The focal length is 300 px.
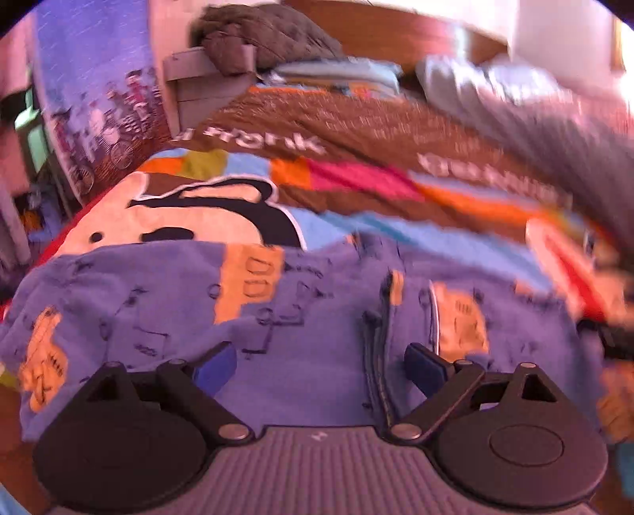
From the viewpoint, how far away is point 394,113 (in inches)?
30.72

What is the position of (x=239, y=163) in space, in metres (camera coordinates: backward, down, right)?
(-0.373, -0.151, -0.110)

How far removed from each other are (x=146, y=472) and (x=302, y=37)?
167.8 cm

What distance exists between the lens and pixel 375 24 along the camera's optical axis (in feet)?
3.950

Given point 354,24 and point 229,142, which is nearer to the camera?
point 229,142

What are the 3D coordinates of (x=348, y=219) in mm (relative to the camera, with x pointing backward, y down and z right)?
(-292, -55, 28)

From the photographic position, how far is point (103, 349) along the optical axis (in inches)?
5.05

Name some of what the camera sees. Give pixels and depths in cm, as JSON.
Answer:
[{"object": "pants", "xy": [301, 328], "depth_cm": 17.3}, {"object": "doubled seam ridge", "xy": [376, 345], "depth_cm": 16.4}]

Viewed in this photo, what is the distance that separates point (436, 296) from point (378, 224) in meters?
0.116

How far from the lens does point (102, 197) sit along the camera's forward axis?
261 mm

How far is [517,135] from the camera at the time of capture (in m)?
0.620

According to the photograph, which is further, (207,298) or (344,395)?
(207,298)

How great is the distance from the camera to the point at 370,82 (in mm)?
1172

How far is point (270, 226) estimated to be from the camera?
0.852ft

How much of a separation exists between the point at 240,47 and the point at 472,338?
1.310 m

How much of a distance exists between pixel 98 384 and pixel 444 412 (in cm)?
10.0

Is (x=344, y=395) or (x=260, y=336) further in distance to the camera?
(x=260, y=336)

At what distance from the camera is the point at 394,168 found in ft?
1.357
